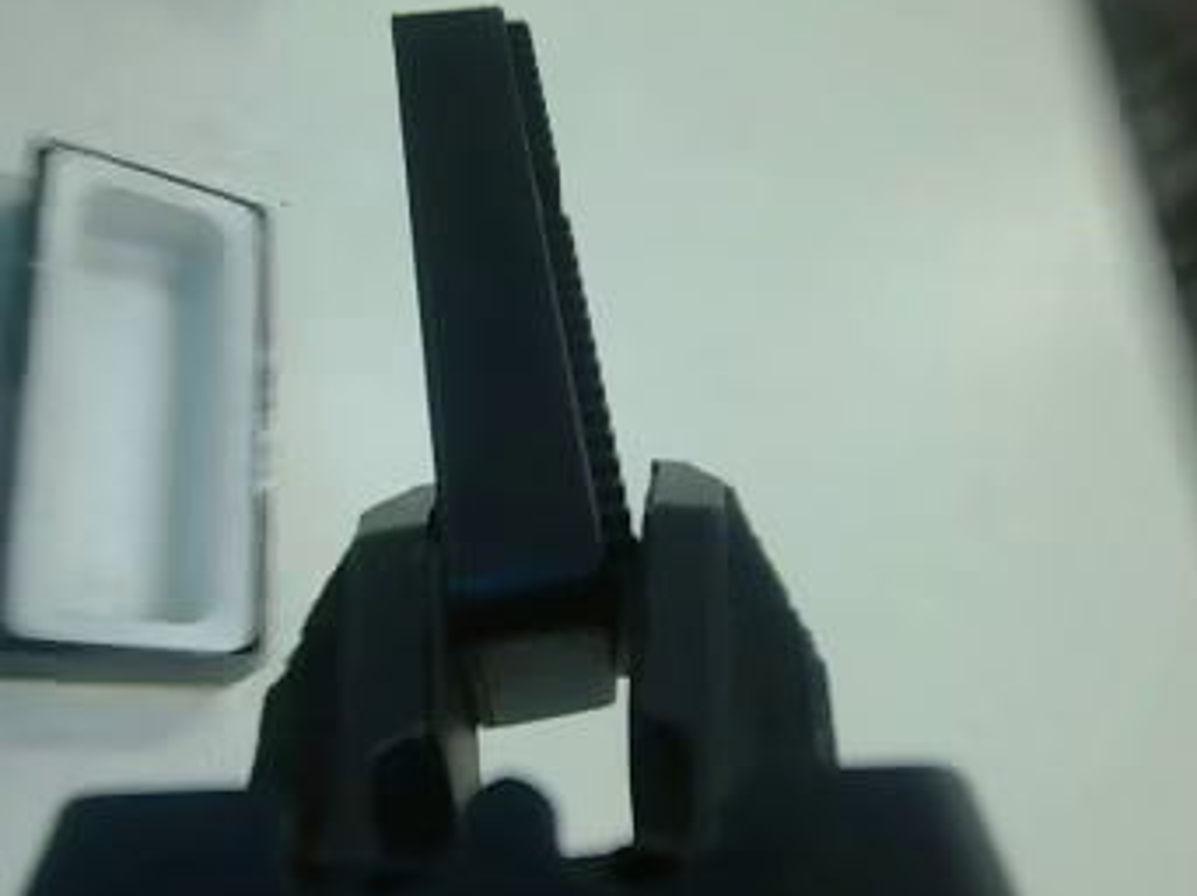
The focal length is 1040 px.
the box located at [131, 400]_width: 4.7 centimeters.
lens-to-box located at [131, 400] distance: 22.7 centimeters.
